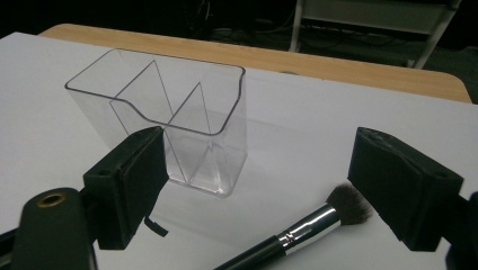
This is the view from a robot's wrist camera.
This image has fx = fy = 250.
| the silver ferrule span | 5.0 cm |
